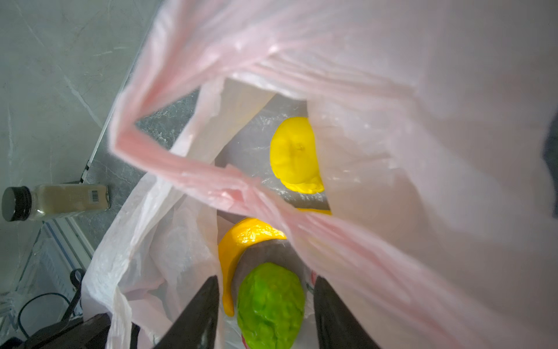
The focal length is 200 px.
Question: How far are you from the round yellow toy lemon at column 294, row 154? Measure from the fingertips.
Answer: Roughly 10.9 cm

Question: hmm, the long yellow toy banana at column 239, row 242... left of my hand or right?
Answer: Left

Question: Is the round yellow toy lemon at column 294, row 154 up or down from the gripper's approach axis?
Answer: Up

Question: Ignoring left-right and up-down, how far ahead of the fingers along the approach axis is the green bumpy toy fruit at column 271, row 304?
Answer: Roughly 4.6 cm

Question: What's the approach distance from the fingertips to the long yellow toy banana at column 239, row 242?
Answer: Roughly 9.6 cm

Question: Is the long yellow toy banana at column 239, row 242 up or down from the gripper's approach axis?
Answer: Down

